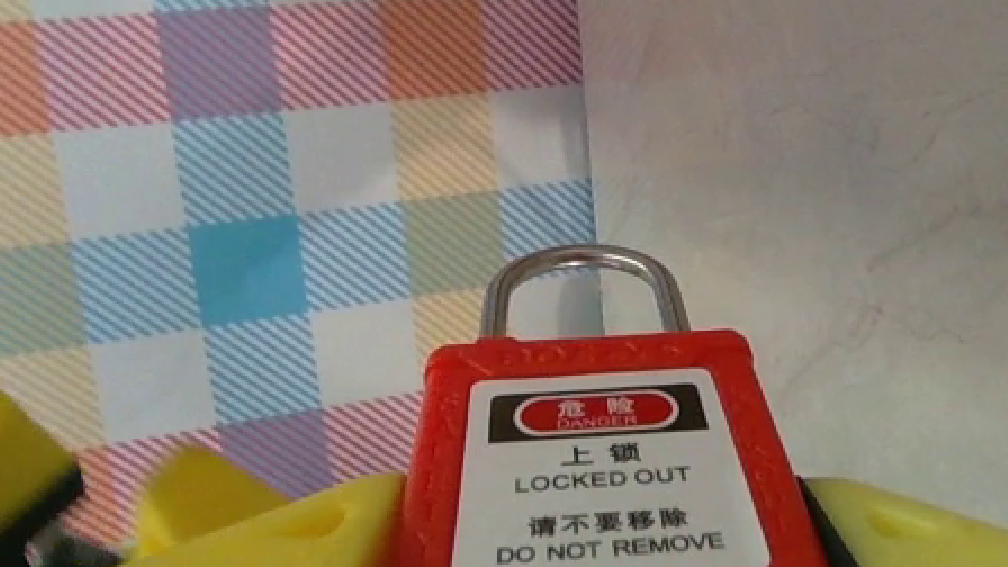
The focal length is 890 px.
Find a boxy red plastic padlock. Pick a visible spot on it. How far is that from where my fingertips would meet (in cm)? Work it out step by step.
Where the fingertips would meet: at (606, 523), depth ≈ 9.3 cm
Boxy red plastic padlock: at (606, 536), depth ≈ 7.7 cm
Ahead = object depth - fingertip depth = 7.7 - 9.3 = -1.6 cm
Right of the fingertips ≈ 0.0 cm
Down from the fingertips ≈ -0.5 cm
Straight-line distance = √(ahead² + right² + down²) = √((-1.6)² + 0.0² + (-0.5)²) = 1.7 cm
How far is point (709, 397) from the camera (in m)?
0.094
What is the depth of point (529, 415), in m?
0.093
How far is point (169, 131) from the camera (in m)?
0.713
